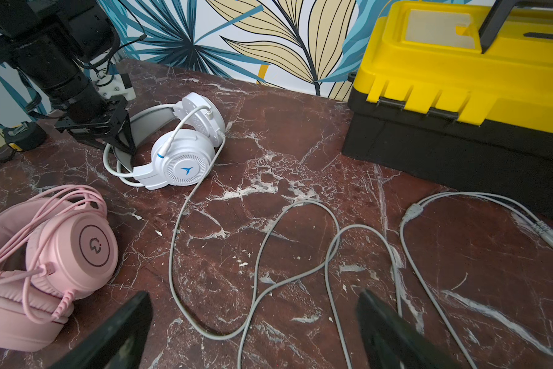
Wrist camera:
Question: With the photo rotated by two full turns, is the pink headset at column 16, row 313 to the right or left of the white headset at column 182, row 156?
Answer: left

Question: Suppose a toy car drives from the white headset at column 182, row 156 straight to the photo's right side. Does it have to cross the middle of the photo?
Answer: yes

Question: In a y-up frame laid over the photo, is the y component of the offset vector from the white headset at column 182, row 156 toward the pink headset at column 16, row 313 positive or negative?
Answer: negative

